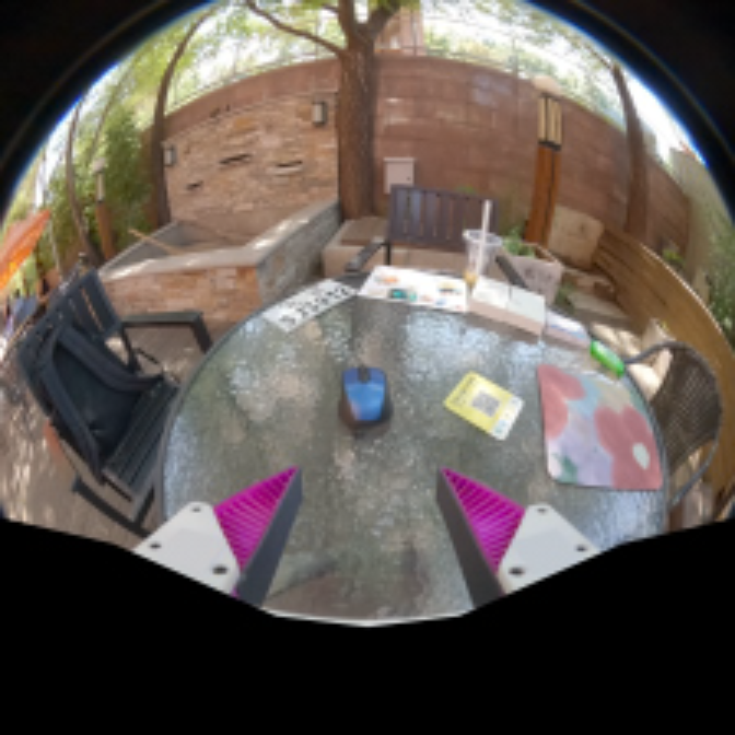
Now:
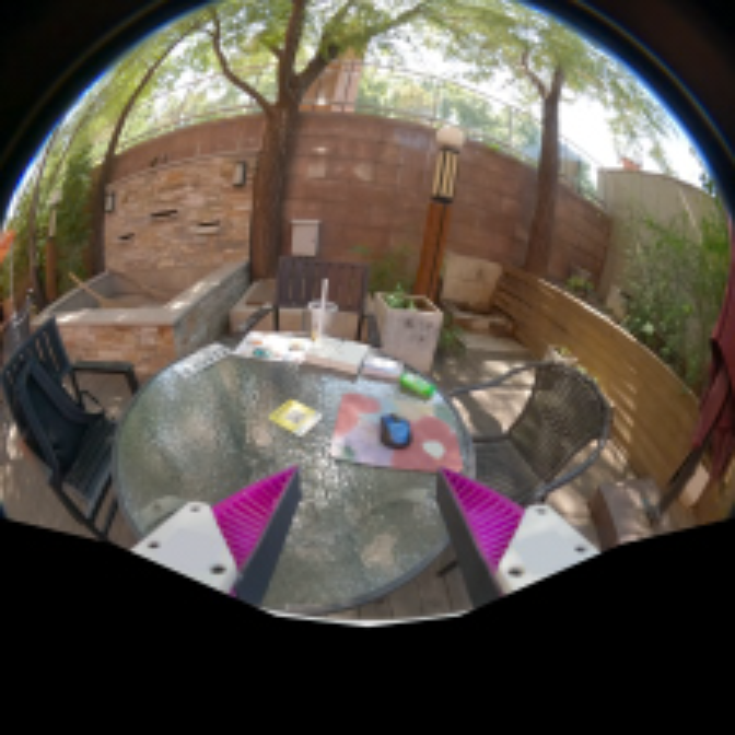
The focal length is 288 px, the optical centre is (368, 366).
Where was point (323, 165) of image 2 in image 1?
[410, 105]
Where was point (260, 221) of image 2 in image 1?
[349, 158]
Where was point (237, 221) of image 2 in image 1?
[323, 159]
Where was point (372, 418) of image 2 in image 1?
[581, 408]
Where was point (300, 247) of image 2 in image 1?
[394, 186]
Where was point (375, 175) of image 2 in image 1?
[468, 117]
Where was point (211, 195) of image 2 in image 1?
[288, 136]
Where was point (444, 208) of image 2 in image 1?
[553, 154]
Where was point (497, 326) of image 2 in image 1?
[600, 287]
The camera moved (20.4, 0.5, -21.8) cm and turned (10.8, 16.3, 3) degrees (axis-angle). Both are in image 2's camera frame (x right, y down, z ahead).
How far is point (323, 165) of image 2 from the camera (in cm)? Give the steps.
In image 1: (410, 105)
Lens distortion: too large to triangulate
Estimated depth ~ 278.8 cm
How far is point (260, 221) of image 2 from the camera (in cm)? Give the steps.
In image 1: (349, 158)
Lens distortion: too large to triangulate
Estimated depth ~ 276.5 cm
